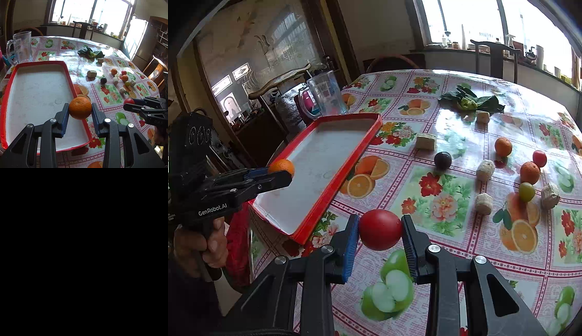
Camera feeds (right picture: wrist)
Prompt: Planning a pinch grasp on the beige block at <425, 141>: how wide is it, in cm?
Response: Around 3.6 cm.

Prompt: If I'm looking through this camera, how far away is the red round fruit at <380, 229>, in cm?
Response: Around 10.3 cm.

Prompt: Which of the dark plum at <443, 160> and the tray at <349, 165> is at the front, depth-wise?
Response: The dark plum.

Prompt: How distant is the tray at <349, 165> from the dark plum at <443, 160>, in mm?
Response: Around 145 mm.

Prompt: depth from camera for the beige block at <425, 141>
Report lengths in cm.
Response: Around 25.4 cm.

